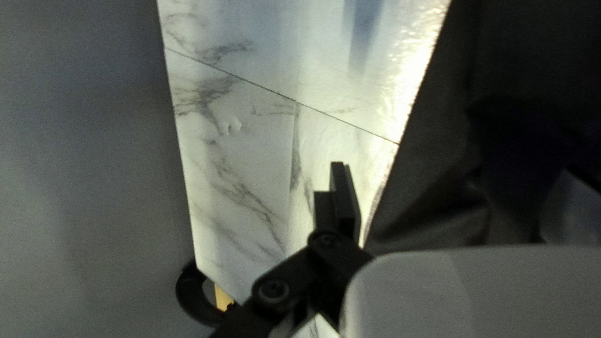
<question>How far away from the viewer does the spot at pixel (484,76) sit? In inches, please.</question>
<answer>It's about 5.8 inches away.</answer>
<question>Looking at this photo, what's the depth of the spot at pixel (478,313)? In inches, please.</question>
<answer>About 2.5 inches from the camera.</answer>
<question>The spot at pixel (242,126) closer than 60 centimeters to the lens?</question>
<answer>Yes.</answer>
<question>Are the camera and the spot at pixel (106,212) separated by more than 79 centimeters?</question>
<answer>No.</answer>
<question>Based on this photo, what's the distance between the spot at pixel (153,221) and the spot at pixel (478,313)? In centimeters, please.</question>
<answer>Just about 40.5 centimeters.</answer>
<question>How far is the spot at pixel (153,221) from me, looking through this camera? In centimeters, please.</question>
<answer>40.7 centimeters or so.</answer>
